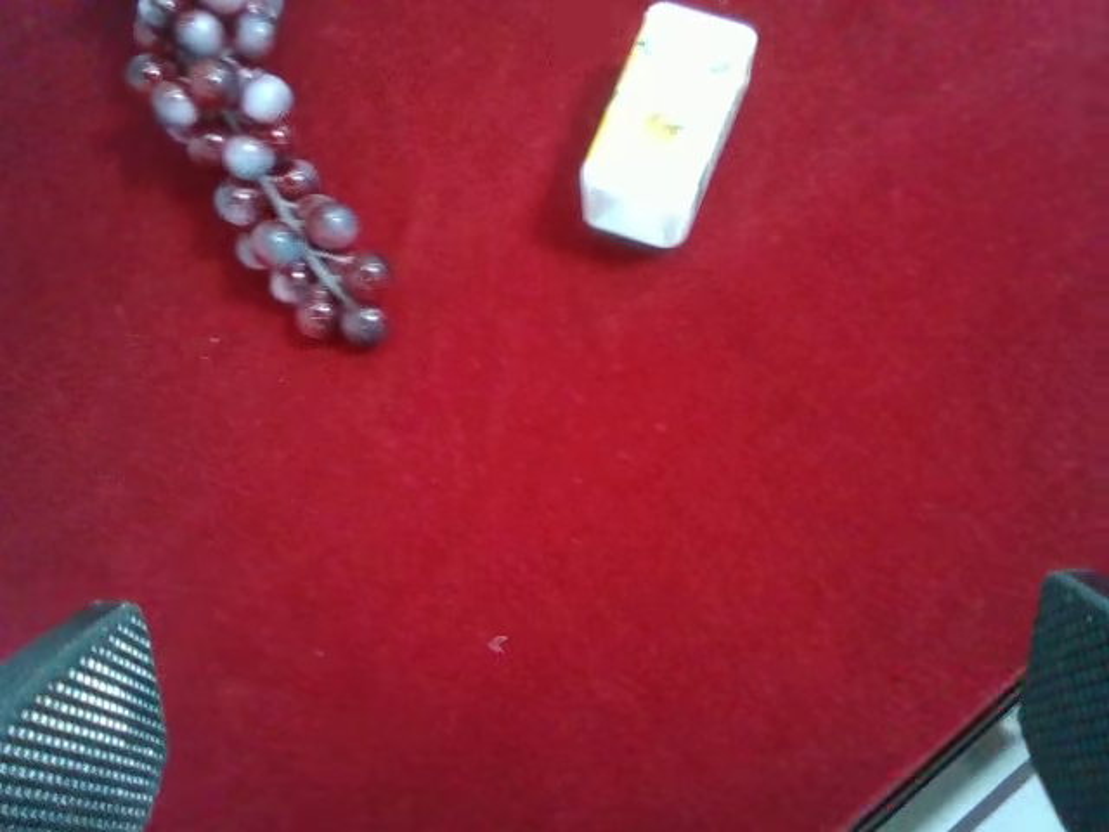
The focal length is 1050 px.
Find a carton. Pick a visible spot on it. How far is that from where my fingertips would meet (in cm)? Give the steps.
Where the fingertips would meet: at (592, 664), depth ≈ 12.0 cm
Carton: at (669, 123), depth ≈ 39.0 cm
Forward = object depth − fingertip depth = 39.0 − 12.0 = 27.0 cm
Right of the fingertips ≈ 3.7 cm
Down from the fingertips ≈ -13.6 cm
Total distance = √(forward² + right² + down²) = √(27.0² + 3.7² + (-13.6)²) = 30.5 cm
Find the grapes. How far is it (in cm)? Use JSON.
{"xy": [253, 167], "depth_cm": 40.5}
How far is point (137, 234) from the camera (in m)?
0.444
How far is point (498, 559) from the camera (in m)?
0.394
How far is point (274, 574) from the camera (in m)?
0.398
